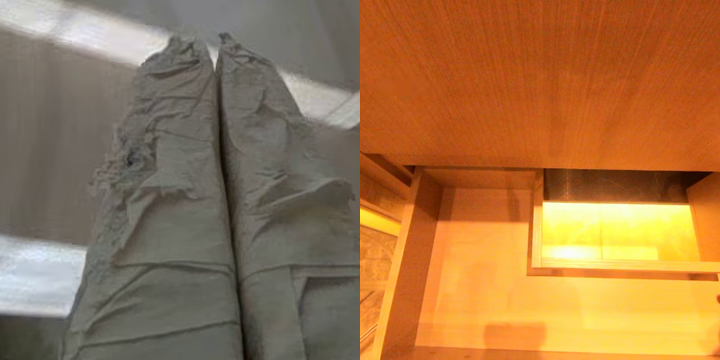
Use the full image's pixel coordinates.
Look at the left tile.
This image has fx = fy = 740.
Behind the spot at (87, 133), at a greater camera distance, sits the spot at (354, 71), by 0.074m.
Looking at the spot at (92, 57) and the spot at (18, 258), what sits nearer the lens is the spot at (18, 258).
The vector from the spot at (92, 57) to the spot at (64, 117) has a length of 0.030m.
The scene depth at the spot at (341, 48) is 0.318m.
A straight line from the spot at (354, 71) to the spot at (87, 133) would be 0.131m long.
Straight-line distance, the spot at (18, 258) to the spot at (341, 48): 0.179m.
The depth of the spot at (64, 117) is 0.234m.
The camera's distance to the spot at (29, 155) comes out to 0.218m.
